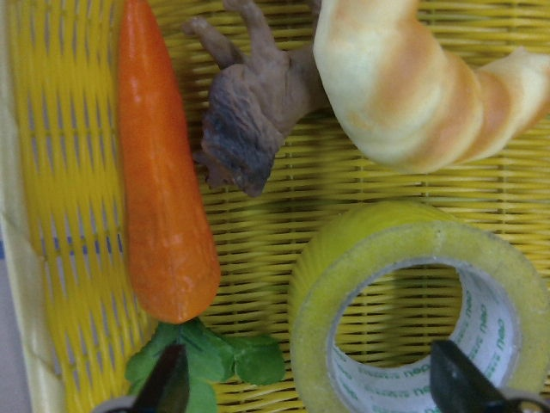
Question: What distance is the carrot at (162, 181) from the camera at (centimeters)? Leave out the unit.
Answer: 17.0

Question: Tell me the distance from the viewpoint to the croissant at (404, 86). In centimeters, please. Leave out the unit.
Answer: 13.8

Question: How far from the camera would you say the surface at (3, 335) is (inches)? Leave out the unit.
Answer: 8.7

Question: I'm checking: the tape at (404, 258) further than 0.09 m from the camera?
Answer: Yes.

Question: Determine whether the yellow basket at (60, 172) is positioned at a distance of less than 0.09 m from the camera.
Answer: No.

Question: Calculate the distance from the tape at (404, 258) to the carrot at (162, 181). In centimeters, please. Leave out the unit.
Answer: 10.5

